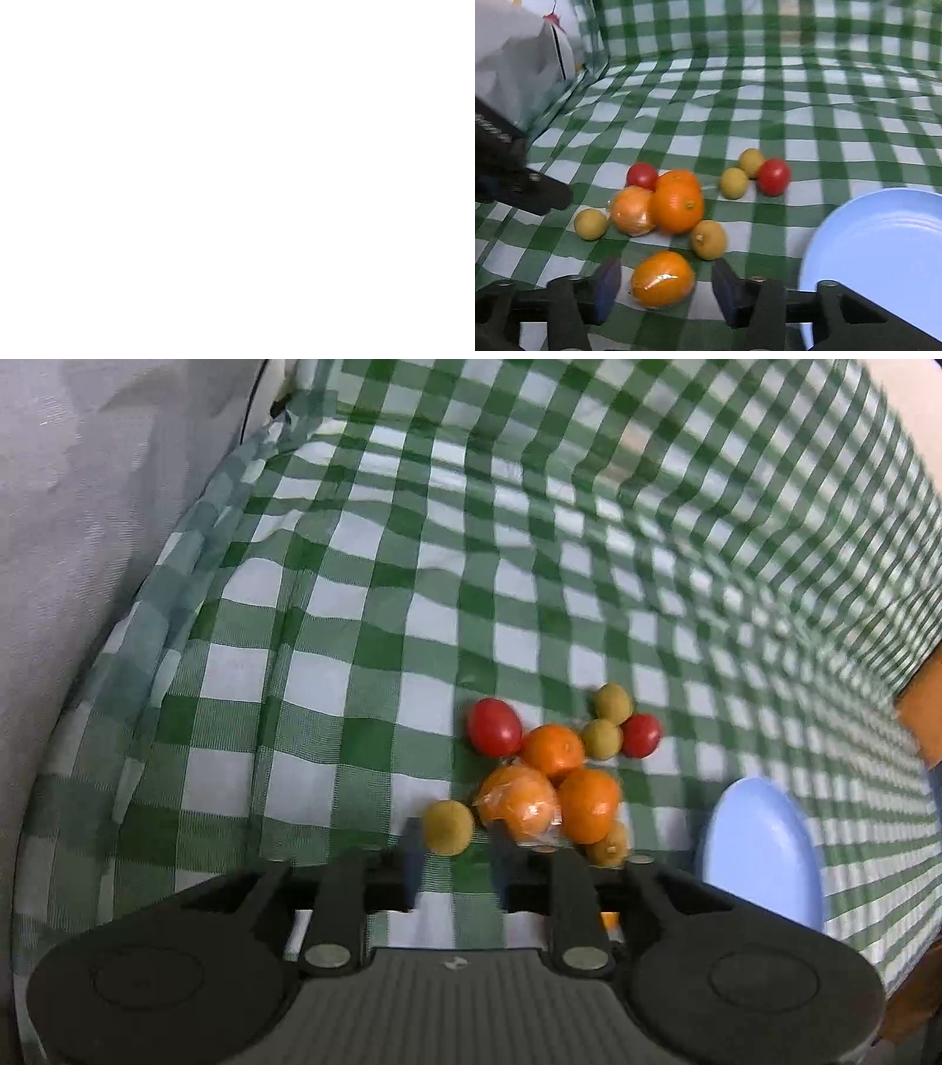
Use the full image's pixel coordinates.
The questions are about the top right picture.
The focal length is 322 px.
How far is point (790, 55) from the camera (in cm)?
46.4
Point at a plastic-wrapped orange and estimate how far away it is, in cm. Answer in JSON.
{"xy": [663, 279], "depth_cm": 19.4}
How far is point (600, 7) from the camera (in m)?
0.502
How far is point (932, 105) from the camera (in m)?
0.314
